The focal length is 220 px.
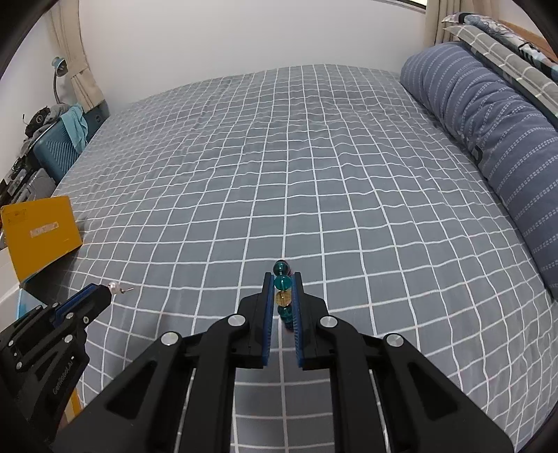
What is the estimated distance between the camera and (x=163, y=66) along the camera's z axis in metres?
0.674

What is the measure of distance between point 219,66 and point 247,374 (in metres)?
1.047

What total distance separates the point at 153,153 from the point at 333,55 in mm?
804

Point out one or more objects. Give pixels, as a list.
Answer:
- multicoloured bead bracelet [281, 283]

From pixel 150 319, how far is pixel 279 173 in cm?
31.6

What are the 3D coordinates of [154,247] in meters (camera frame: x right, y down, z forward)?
(-0.204, 0.032, 0.292)

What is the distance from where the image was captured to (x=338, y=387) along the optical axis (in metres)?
0.044

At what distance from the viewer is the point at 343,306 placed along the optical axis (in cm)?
21.6

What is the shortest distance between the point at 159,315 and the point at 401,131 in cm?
63.6

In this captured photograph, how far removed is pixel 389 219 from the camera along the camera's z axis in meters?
0.289

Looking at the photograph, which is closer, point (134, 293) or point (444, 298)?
point (444, 298)

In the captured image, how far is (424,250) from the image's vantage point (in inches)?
9.73

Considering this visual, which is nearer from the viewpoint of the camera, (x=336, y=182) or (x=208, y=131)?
(x=336, y=182)

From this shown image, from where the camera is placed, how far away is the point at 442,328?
176 mm

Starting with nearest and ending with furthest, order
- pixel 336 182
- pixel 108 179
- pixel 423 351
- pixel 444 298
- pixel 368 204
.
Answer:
pixel 423 351 → pixel 444 298 → pixel 368 204 → pixel 336 182 → pixel 108 179

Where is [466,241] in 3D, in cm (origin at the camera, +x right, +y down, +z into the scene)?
(28.1, 2.3, 24.3)

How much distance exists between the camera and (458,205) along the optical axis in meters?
0.292

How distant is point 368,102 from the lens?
0.567 metres
